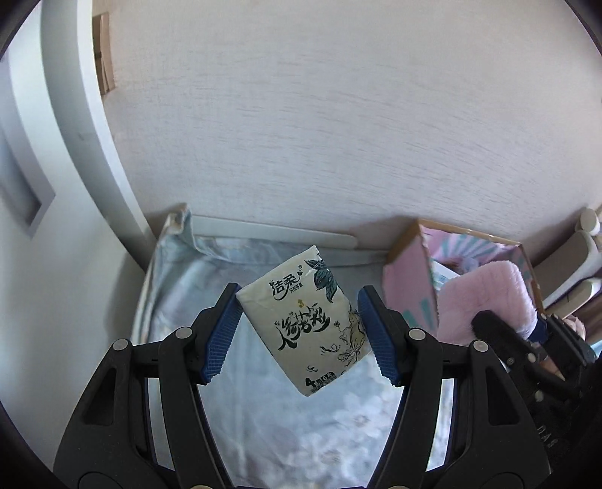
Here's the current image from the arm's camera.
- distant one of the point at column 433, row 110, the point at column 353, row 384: the point at column 353, row 384
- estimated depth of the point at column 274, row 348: 3.8 in
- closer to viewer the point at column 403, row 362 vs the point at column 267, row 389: the point at column 403, row 362
